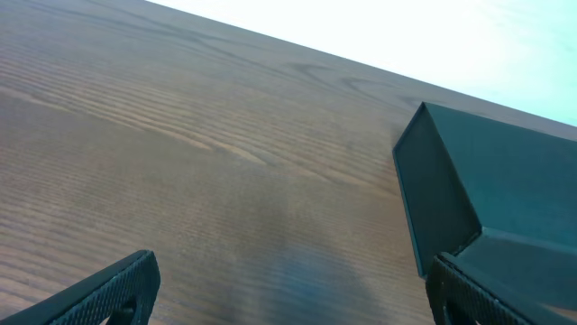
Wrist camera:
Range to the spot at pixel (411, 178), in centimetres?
33.0 cm
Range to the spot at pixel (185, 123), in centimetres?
34.2 cm
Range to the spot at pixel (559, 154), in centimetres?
31.2 cm
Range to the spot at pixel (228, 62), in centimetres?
46.6 cm
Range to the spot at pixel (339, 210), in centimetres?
30.3 cm
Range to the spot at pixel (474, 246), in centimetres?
21.6 cm
